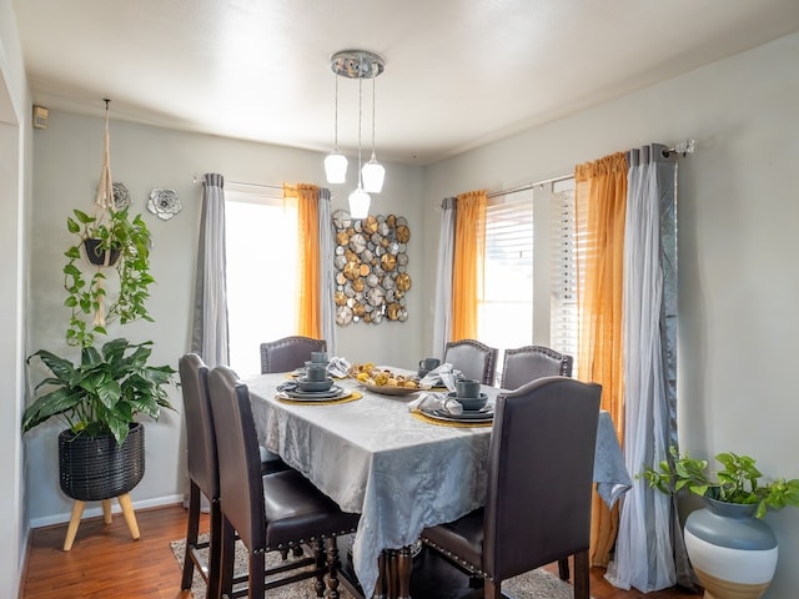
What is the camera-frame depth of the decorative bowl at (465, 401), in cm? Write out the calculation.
Opposite edges: (448, 396), (487, 396)
Real size across the view ≈ 15.3 cm
Apparent size = 487 - 448 = 39 px
Focal length ≈ 560 px
Distance = focal length * real size / apparent size = 560 * 15.3 / 39 = 219.7 cm
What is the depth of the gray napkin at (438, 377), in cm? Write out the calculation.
Opposite edges: (423, 377), (462, 377)
Real size across the view ≈ 19.2 cm
Apparent size = 462 - 423 = 39 px
Distance = focal length * real size / apparent size = 560 * 19.2 / 39 = 275.7 cm
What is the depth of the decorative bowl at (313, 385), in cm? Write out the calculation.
Opposite edges: (298, 385), (333, 385)
Real size across the view ≈ 16.1 cm
Apparent size = 333 - 298 = 35 px
Distance = focal length * real size / apparent size = 560 * 16.1 / 35 = 257.6 cm
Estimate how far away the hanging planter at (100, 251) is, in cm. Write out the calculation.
Opposite edges: (85, 251), (121, 251)
Real size across the view ≈ 21.5 cm
Apparent size = 121 - 85 = 36 px
Distance = focal length * real size / apparent size = 560 * 21.5 / 36 = 334.4 cm
